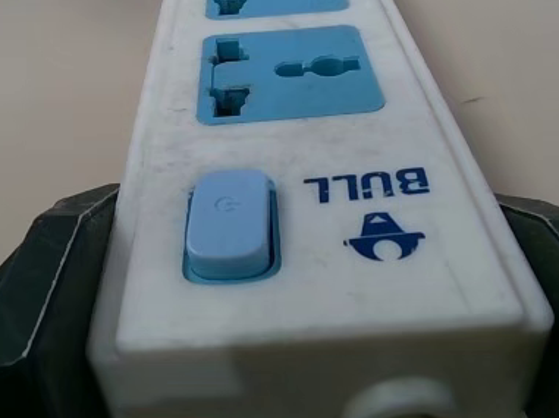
depth reading for the strip at (291, 151) (inches): 3
camera depth of the switch at (228, 223) (inches): 3
